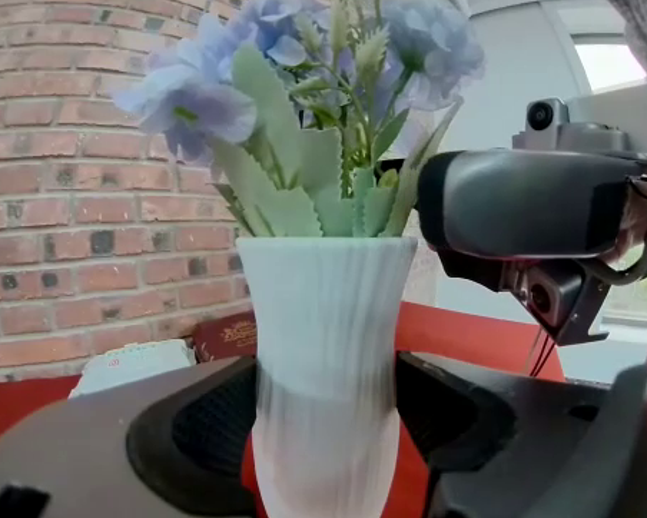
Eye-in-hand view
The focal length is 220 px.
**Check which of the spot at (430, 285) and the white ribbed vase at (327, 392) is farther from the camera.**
spot at (430, 285)

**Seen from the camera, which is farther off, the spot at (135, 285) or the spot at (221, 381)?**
spot at (135, 285)

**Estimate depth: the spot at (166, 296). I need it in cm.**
36.4

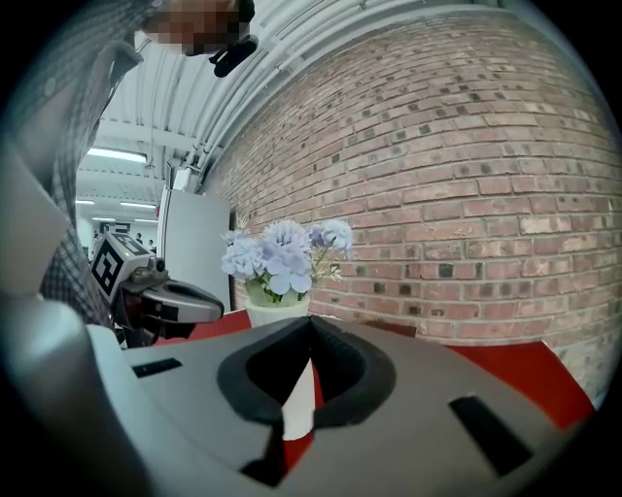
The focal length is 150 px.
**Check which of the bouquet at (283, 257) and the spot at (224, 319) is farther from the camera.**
spot at (224, 319)

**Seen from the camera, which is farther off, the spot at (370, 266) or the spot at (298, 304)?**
spot at (370, 266)

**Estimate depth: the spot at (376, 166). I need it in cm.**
46.4

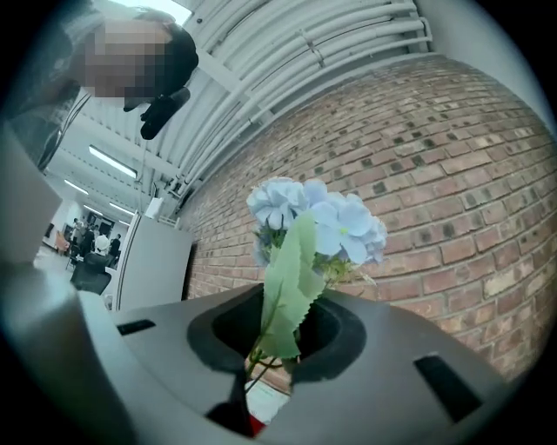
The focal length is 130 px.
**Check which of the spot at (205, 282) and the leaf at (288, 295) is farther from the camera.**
spot at (205, 282)

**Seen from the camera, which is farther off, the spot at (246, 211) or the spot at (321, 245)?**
spot at (246, 211)

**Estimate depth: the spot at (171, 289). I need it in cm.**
82.2

